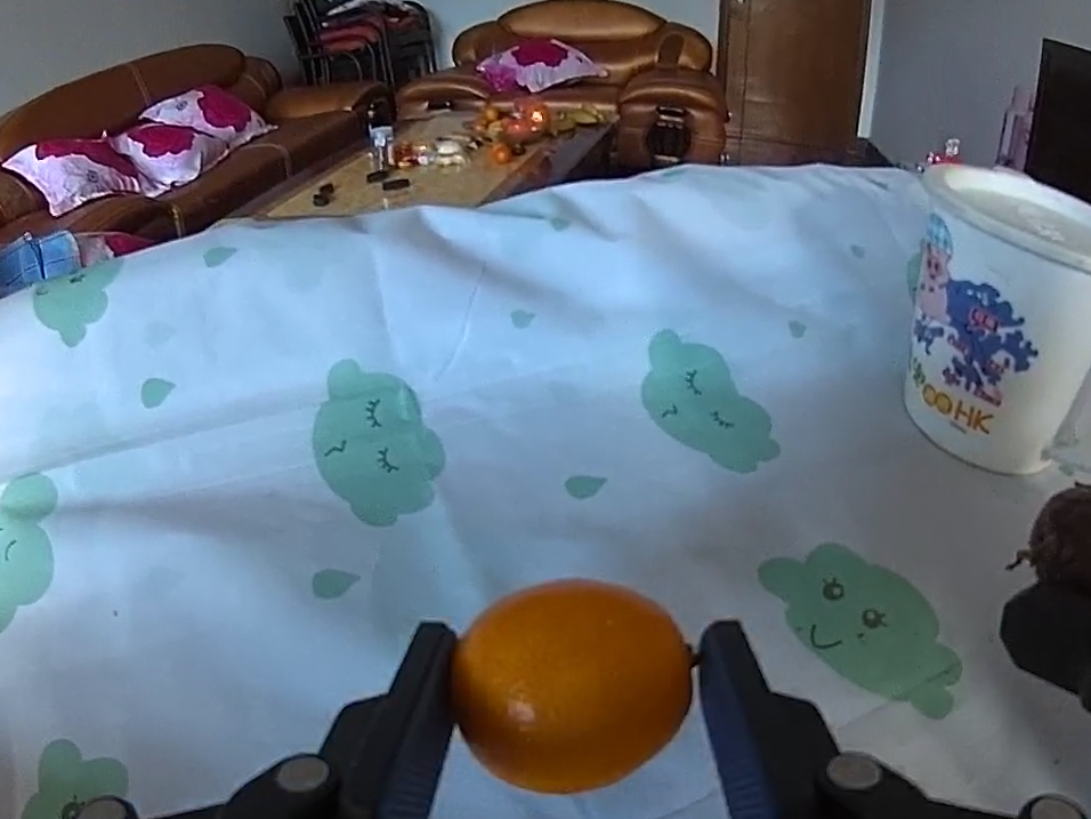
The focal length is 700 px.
Question: Which side of the orange at (575, 674), left or right, should a spoon go if it must sit between the orange at (575, 674) and the dark wrinkled fruit at (1089, 546) in the picture?
Answer: right

Question: If you slide a card upward over the picture from the bottom, which of the dark wrinkled fruit at (1089, 546) or the orange at (575, 674) disappears sooner?
Answer: the orange

Question: In the camera view, does sliding the dark wrinkled fruit at (1089, 546) away from the orange at (575, 674) mean moving it left or right?
Answer: right

